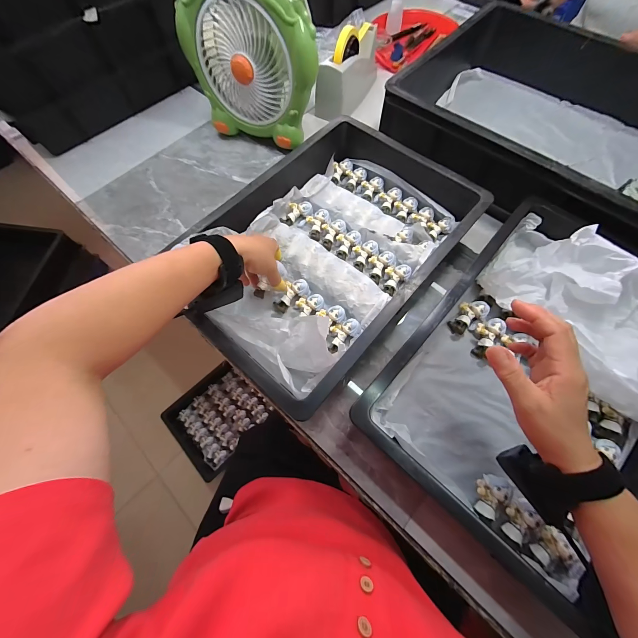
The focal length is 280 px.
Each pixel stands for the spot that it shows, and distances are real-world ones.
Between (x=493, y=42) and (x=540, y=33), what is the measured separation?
0.087m

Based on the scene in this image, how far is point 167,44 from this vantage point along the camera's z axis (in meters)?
0.597

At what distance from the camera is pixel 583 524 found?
0.773 feet

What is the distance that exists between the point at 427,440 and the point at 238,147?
671 millimetres

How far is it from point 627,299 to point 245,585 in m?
0.537

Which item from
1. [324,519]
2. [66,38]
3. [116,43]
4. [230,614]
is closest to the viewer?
[230,614]

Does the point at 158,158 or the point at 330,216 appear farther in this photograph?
the point at 158,158

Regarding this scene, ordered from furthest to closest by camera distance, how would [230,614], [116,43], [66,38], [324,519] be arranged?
[116,43] > [66,38] > [324,519] > [230,614]

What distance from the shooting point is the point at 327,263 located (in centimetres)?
45.2

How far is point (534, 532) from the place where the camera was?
31.3 centimetres

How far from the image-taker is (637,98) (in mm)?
529

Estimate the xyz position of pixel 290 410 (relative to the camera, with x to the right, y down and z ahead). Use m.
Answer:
(-0.032, 0.104, 0.316)

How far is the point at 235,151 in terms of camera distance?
1.983ft

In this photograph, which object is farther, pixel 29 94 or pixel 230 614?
pixel 29 94

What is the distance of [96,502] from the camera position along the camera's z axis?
0.574 feet

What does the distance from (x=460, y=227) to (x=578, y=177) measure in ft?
0.598

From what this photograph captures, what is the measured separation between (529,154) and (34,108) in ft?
2.927

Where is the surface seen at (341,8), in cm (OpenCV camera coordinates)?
(6.1, -83.8, 75.0)

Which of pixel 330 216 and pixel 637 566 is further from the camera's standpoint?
pixel 330 216

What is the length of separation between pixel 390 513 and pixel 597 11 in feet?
4.436

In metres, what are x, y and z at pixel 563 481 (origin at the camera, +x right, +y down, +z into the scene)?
(0.237, 0.157, 0.269)

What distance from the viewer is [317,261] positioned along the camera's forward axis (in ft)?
1.475

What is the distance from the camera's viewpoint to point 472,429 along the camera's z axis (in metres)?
0.377
